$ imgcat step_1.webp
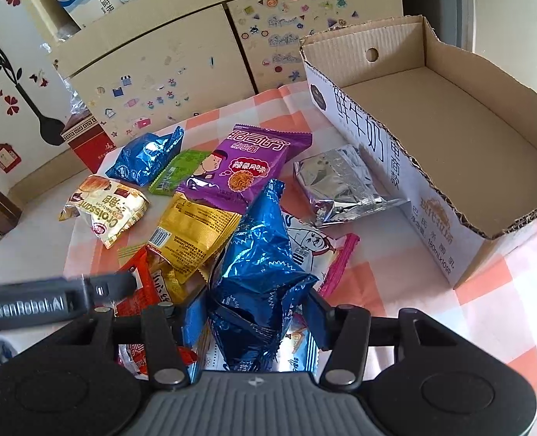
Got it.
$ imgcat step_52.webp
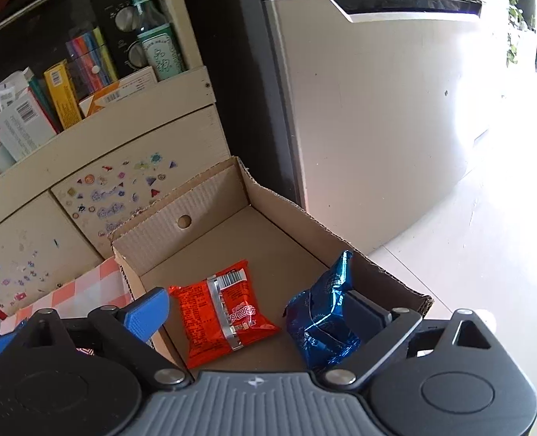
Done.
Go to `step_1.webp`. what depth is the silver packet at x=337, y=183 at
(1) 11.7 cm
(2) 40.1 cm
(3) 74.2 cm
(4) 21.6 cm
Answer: (4)
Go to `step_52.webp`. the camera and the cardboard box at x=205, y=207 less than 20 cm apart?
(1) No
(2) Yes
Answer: (1)
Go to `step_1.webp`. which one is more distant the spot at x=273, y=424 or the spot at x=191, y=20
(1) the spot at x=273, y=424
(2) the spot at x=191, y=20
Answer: (2)
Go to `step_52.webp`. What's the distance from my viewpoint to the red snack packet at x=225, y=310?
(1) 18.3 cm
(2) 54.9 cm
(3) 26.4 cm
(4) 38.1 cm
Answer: (3)
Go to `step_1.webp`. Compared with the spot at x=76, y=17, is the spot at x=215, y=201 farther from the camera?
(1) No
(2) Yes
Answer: (1)
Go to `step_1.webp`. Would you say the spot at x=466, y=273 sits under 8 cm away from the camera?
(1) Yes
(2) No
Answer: (2)
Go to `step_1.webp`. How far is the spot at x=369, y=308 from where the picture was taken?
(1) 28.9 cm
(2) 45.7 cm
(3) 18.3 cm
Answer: (3)
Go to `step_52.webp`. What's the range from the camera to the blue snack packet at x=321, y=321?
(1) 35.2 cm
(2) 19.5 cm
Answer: (2)
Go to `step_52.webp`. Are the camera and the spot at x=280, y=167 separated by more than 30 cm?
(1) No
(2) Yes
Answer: (2)
